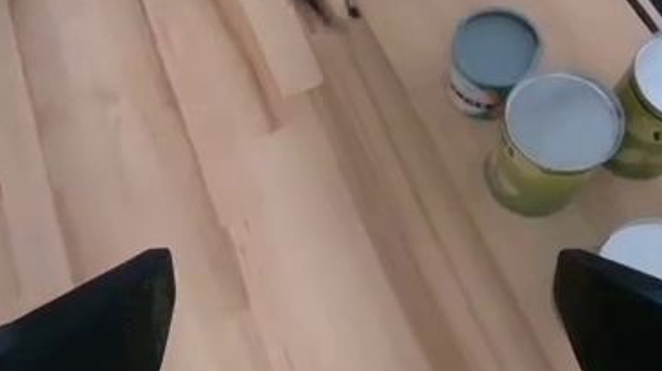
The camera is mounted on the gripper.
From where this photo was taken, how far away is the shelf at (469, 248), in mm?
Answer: Roughly 473 millimetres
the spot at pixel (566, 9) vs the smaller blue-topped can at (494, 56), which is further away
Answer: The spot at pixel (566, 9)
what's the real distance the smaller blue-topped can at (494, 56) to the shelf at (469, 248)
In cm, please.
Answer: Roughly 15.3 centimetres
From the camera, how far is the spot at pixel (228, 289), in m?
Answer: Roughly 0.486 metres
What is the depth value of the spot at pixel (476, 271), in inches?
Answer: Roughly 18.4 inches
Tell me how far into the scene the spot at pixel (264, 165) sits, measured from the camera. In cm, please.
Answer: Roughly 51.7 centimetres
